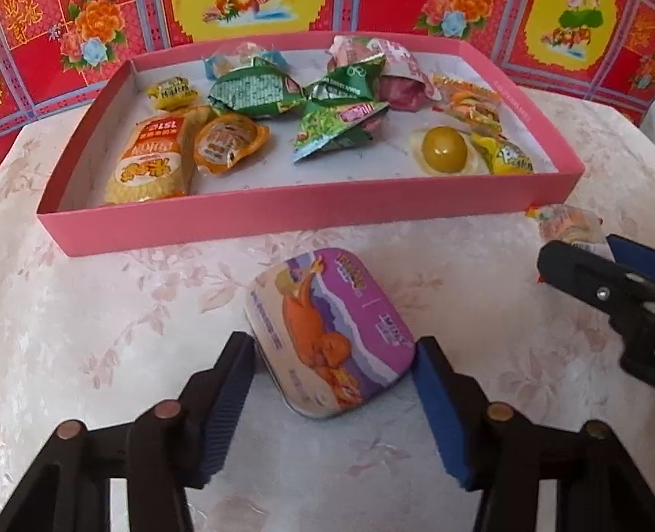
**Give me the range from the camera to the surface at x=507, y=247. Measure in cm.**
16.0

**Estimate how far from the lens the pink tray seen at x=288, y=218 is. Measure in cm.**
14.9

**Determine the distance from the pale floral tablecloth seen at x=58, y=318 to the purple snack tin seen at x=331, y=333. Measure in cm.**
12.8

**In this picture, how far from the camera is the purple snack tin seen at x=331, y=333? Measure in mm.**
116

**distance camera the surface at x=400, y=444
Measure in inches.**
4.4

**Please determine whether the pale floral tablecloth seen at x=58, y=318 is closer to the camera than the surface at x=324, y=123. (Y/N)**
Y

